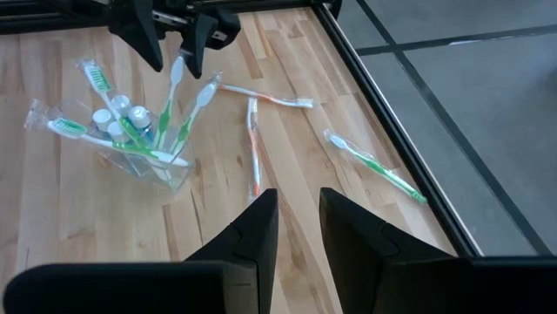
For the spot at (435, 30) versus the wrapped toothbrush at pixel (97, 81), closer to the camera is the wrapped toothbrush at pixel (97, 81).
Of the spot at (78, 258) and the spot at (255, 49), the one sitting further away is the spot at (255, 49).
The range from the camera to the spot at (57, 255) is 360 millimetres.
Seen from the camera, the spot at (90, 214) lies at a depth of 391 millimetres.
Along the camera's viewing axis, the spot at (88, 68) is 299 millimetres out.
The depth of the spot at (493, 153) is 1645 millimetres.
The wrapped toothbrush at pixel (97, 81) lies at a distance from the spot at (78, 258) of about 228 millimetres.
